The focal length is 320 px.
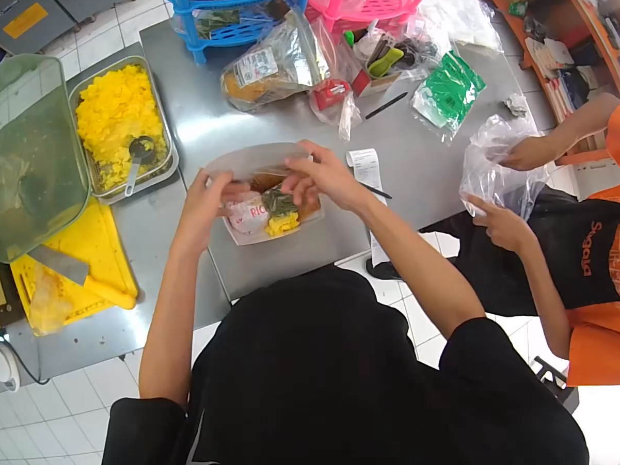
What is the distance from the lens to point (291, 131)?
66.1 cm

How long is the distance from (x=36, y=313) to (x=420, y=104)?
1003 millimetres

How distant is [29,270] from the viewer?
54.3 cm

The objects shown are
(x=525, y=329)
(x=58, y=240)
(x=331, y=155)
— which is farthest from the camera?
(x=525, y=329)

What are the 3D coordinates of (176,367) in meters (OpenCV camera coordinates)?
(-0.182, 0.185, 0.381)

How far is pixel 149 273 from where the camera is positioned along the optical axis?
60.4 centimetres

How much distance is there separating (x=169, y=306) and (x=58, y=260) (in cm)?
42.0

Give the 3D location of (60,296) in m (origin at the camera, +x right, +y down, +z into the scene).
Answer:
(-0.572, 0.136, 0.553)

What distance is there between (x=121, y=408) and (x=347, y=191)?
18.05 inches

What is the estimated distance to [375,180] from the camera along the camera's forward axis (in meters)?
0.666

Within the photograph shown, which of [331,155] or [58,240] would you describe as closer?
[331,155]

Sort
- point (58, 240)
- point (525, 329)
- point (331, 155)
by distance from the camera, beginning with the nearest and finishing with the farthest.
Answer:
1. point (331, 155)
2. point (58, 240)
3. point (525, 329)

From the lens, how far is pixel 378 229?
47.3 cm

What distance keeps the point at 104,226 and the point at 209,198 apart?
33.1 cm

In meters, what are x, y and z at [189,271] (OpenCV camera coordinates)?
(-0.168, 0.053, 0.416)

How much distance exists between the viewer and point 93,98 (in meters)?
0.539

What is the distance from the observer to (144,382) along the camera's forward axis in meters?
0.361

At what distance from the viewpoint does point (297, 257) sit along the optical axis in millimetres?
762

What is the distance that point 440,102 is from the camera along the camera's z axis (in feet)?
2.246

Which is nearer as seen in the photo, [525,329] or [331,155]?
[331,155]

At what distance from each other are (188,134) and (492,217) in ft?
2.198

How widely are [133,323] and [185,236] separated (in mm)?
345
